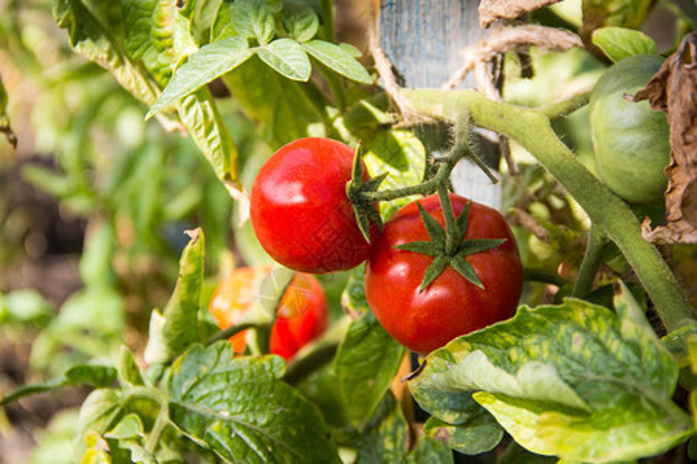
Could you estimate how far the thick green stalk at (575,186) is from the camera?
Roughly 39.1 centimeters
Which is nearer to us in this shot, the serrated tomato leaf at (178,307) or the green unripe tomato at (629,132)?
The green unripe tomato
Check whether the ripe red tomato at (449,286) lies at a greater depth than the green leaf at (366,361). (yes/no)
No
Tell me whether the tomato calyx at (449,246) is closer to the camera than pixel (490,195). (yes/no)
Yes
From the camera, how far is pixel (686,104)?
Roughly 33.9 centimeters
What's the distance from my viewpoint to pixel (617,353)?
Roughly 33.5 centimeters
